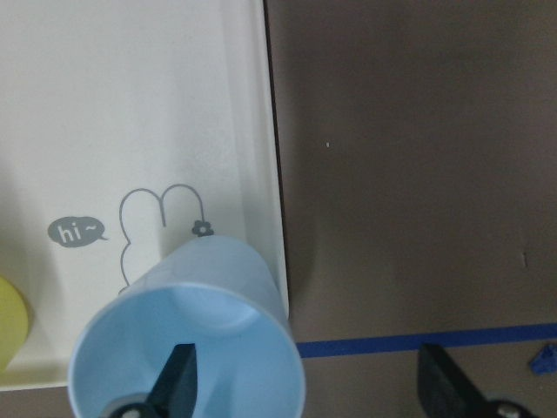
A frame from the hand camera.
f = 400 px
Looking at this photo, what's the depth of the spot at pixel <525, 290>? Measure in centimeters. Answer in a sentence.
The camera sees the spot at pixel <525, 290> at a depth of 22.1 centimeters.
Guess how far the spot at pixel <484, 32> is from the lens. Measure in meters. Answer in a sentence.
The spot at pixel <484, 32> sits 0.187 meters from the camera.
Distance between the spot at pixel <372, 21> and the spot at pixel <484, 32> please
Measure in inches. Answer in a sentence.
The direct distance between the spot at pixel <372, 21> and the spot at pixel <484, 32> works out to 2.1 inches.
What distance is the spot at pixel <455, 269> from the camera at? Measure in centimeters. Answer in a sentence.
In this image, the depth of the spot at pixel <455, 269> is roughly 21.6 centimeters.
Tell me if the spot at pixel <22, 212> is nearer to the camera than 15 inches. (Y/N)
Y
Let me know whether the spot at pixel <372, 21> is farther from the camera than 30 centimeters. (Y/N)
N
